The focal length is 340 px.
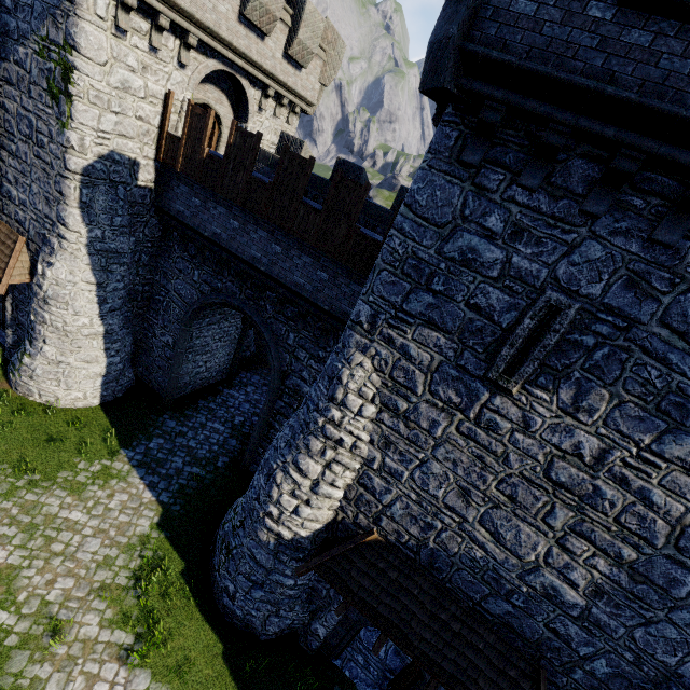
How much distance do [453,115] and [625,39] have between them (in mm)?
2250

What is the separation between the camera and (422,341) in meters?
6.88

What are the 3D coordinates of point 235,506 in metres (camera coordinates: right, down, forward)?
(-3.50, 5.16, 11.05)

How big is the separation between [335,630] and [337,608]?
2764mm

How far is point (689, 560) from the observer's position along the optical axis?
18.7 ft

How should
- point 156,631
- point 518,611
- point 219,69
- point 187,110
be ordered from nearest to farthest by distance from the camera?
1. point 518,611
2. point 156,631
3. point 187,110
4. point 219,69

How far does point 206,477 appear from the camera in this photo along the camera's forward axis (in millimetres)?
13828

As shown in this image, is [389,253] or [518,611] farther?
[518,611]

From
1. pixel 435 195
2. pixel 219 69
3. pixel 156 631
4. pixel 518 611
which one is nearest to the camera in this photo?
pixel 435 195

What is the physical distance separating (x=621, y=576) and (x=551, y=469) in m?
2.24

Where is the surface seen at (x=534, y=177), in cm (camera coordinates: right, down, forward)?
(293, -259, 534)

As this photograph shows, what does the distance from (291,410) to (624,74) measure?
11920mm

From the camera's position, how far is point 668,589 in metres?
5.94

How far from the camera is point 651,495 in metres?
5.74

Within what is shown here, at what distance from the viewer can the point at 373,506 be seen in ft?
27.3

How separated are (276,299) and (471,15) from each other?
9000 millimetres

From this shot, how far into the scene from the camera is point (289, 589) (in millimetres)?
9703

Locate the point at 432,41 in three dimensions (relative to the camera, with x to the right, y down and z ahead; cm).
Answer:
(141, -488, 554)

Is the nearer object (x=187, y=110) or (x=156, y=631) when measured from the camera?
(x=156, y=631)

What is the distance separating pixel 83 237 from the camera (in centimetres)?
1167

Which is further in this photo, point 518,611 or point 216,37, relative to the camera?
point 216,37

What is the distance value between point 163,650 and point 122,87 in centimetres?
1592

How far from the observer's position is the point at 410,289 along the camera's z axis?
6.75 meters
